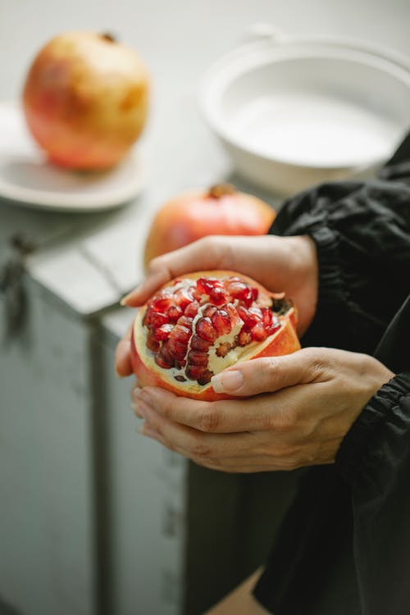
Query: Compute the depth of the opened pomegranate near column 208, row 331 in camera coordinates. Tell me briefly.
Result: 0.593 m or so.
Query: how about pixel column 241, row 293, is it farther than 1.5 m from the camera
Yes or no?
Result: no
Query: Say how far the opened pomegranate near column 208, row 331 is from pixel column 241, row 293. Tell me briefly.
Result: About 0.040 m apart.
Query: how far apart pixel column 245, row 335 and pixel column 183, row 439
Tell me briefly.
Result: I get 0.068 m.
